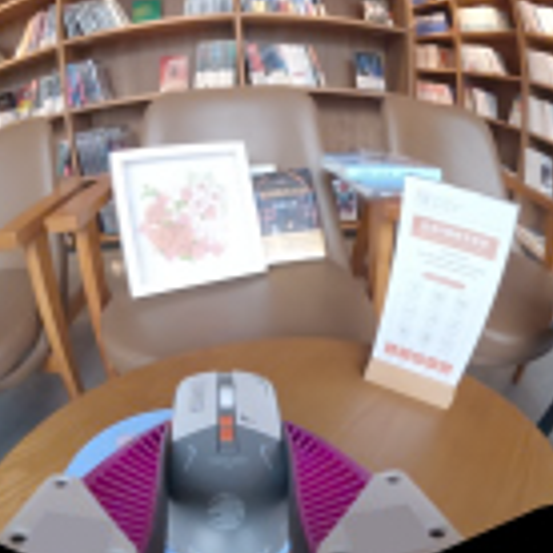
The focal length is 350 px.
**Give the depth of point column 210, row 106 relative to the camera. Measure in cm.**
Estimated at 80.4 centimetres.

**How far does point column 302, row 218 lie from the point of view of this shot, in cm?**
I'd estimate 79.9 centimetres.

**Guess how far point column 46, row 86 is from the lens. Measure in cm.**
Roughly 131.2 centimetres.

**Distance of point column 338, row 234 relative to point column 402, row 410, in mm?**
Just about 552 millimetres.

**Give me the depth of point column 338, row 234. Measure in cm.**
Maybe 82.5 centimetres.

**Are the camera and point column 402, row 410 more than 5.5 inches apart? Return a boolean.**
True

